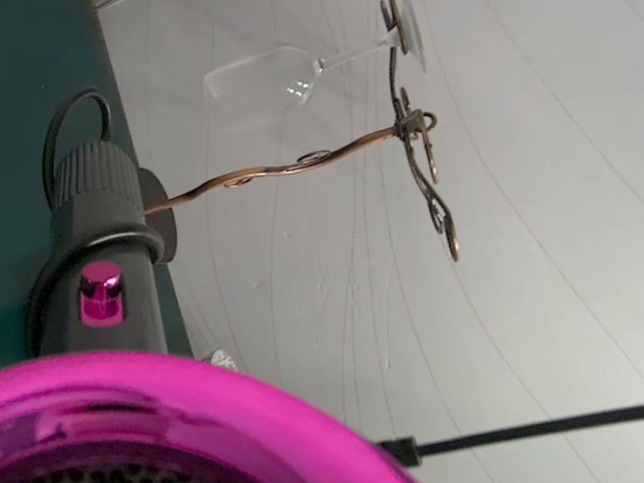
the spot at pixel [543, 370] camera range:
81 cm
the spot at pixel [367, 58] camera depth:
78 cm
viewer distance to the spot at pixel [587, 210]:
78 cm
distance the spot at pixel [393, 361] to the spot at pixel [132, 131]:
46 cm
the spot at pixel [555, 251] depth estimate:
79 cm
